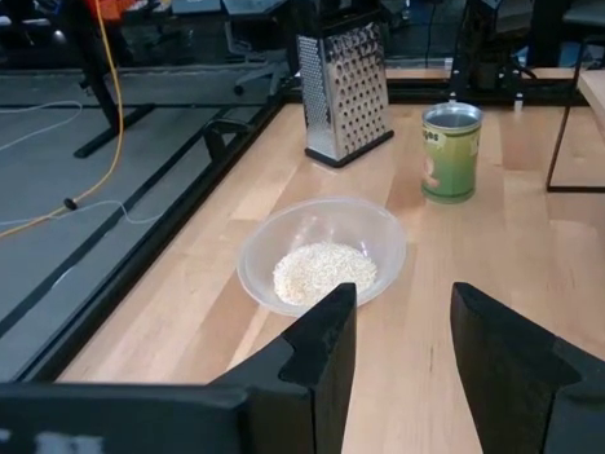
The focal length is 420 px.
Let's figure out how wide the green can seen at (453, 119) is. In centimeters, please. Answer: Approx. 6 cm.
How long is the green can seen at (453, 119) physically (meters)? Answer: Approx. 0.12 m.
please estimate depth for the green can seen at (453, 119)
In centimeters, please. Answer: Approx. 48 cm.
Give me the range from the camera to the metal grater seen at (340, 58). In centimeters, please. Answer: Approx. 53 cm.
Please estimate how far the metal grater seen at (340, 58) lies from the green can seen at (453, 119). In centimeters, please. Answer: Approx. 16 cm.
